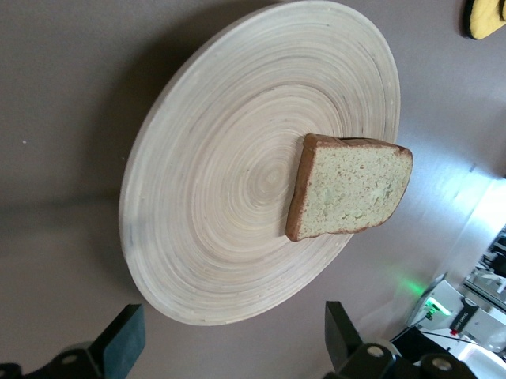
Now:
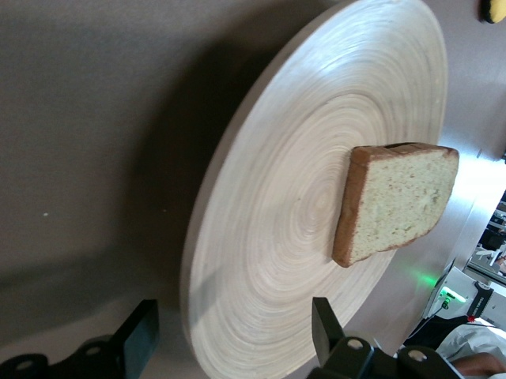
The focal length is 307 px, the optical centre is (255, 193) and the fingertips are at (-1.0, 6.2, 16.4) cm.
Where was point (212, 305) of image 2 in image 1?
[151, 239]
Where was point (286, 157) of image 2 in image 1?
[232, 130]
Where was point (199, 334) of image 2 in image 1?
[135, 258]
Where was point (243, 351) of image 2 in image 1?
[182, 289]
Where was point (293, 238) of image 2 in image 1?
[242, 205]
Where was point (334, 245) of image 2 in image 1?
[287, 221]
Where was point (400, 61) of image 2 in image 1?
[347, 61]
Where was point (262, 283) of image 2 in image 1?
[207, 237]
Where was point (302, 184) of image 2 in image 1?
[250, 157]
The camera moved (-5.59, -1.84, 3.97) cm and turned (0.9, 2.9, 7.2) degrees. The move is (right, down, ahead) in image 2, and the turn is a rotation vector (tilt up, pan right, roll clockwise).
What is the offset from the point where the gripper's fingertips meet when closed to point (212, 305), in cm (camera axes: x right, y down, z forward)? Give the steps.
Same point in image 1: (151, 239)
Lens distortion: small
Corrected for the turn = (151, 239) rotated by (-0.9, -2.9, -7.2) degrees = (140, 259)
Disparity in x = 140 - 212 = -72 px
Pixels from centre = 140 - 255 = -115 px
Depth = (focal length * move right - pixels from centre * move ahead) / disparity = (307 * (-5.59) - (-115) * 3.97) / (-72) = (-1716.13 - (-456.55)) / (-72) = -1259.58 / (-72) = 17.5 cm
Right of the camera = (x - centre x) * depth / focal length = (212 - 255) * 17.5 / 307 = -2.5 cm
Down from the camera = (y - centre y) * depth / focal length = (305 - 193) * 17.5 / 307 = 6.4 cm
Offset = (right, down, depth) - fingertips = (-2.5, 6.4, 17.5) - (-1.0, 6.2, 16.4) = (-1.5, 0.2, 1.1) cm
Between the fingers? maybe
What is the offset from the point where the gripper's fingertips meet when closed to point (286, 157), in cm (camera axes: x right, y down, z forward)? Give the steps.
Same point in image 1: (232, 130)
Lens distortion: small
Corrected for the turn = (232, 130) rotated by (-0.9, -2.9, -7.2) degrees = (209, 139)
Disparity in x = 209 - 286 = -77 px
Pixels from centre = 209 - 255 = -46 px
Depth = (focal length * move right - pixels from centre * move ahead) / disparity = (307 * (-5.59) - (-46) * 3.97) / (-77) = (-1716.13 - (-182.62)) / (-77) = -1533.51 / (-77) = 19.9 cm
Right of the camera = (x - centre x) * depth / focal length = (286 - 255) * 19.9 / 307 = 2.0 cm
Down from the camera = (y - centre y) * depth / focal length = (157 - 193) * 19.9 / 307 = -2.3 cm
Offset = (right, down, depth) - fingertips = (2.0, -2.3, 19.9) - (-1.0, 6.2, 16.4) = (3.0, -8.5, 3.5) cm
Between the fingers? no
